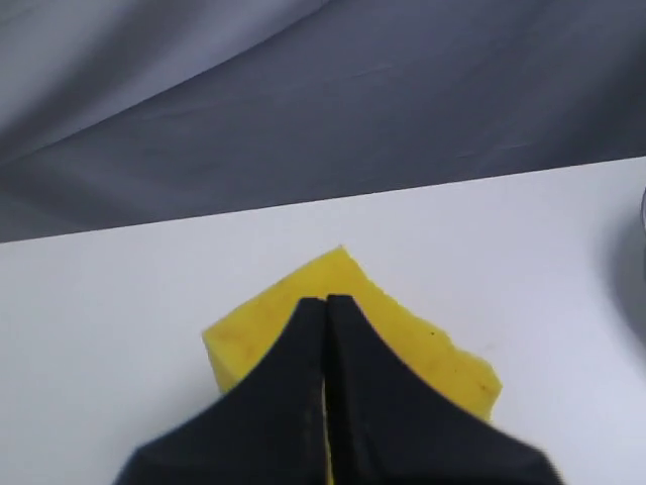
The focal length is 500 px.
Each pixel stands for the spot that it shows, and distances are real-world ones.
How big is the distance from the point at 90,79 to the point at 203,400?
0.666 metres

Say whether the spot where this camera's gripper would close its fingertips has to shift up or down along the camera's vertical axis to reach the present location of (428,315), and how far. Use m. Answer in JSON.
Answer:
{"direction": "down", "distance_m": 0.035}

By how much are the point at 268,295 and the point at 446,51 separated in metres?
0.767

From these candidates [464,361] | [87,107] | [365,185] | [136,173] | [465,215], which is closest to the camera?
[464,361]

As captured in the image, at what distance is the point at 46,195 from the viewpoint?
0.948 meters

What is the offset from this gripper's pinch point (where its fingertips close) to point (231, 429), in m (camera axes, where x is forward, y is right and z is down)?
(-0.058, -0.013, -0.006)

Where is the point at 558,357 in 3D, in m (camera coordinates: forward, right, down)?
(0.322, 0.152, 0.088)

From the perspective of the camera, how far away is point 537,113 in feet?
3.417

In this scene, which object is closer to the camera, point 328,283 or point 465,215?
point 328,283

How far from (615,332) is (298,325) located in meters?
0.314

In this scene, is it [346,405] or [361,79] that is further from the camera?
[361,79]

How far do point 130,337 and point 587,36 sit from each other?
3.209ft

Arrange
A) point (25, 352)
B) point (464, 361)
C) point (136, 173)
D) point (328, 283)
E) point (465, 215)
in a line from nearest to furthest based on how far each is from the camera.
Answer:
1. point (464, 361)
2. point (328, 283)
3. point (25, 352)
4. point (465, 215)
5. point (136, 173)

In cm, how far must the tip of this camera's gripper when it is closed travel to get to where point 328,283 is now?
16.8

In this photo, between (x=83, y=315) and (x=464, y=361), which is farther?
(x=83, y=315)

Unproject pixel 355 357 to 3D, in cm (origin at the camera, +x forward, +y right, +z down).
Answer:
(8.6, 0.6, 2.4)

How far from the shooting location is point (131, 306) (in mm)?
358

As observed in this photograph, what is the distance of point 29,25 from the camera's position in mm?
730

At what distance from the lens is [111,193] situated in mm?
973

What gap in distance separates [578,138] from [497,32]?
1.122ft

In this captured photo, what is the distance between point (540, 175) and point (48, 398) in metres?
0.424

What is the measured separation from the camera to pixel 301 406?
70mm

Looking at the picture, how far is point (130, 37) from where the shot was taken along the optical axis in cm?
76.6

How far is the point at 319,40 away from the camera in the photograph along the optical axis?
84.8 cm

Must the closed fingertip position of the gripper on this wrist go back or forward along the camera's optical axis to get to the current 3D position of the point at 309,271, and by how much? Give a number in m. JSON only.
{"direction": "forward", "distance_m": 0.176}

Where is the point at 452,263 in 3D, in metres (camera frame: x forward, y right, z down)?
(0.382, 0.101, 0.033)

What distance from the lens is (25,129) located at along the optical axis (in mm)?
835
